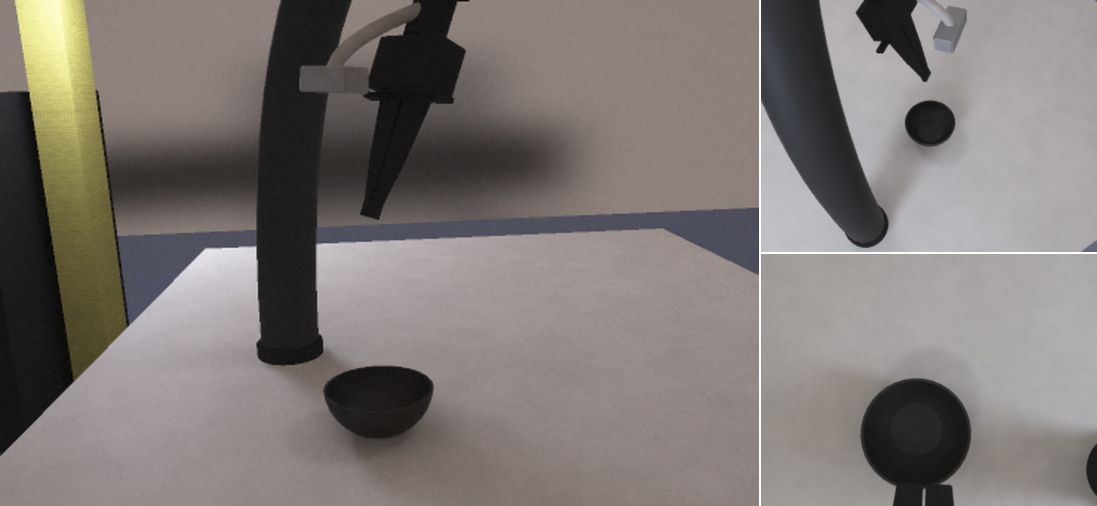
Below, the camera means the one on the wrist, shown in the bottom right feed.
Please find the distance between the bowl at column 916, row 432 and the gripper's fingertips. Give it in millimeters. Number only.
221
